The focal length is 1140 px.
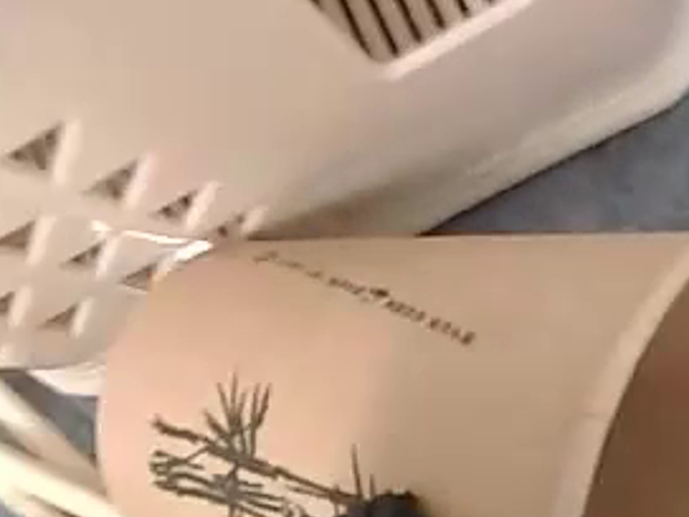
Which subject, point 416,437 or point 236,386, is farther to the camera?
point 236,386

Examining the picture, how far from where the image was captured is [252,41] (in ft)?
0.429

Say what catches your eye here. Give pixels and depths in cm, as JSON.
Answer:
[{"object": "basket", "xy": [586, 26], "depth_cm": 15.8}]

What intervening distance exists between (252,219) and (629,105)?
6.2 cm

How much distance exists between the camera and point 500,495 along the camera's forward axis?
11.8cm

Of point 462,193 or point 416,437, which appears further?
point 462,193

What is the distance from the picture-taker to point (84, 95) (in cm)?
12.9

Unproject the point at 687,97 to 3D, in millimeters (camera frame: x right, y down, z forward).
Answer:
(56, -27, 183)

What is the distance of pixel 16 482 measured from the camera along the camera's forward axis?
0.214 meters

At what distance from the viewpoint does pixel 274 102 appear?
0.478ft

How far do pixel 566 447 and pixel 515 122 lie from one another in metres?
0.077

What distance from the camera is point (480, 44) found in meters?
0.150

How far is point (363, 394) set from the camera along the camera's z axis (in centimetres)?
14.1

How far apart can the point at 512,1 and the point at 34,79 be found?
5.9cm

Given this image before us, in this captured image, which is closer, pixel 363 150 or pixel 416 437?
pixel 416 437

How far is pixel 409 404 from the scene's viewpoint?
133 millimetres

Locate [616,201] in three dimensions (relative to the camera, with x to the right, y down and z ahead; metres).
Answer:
(0.044, -0.010, 0.185)

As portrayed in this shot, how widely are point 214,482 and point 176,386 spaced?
0.017m
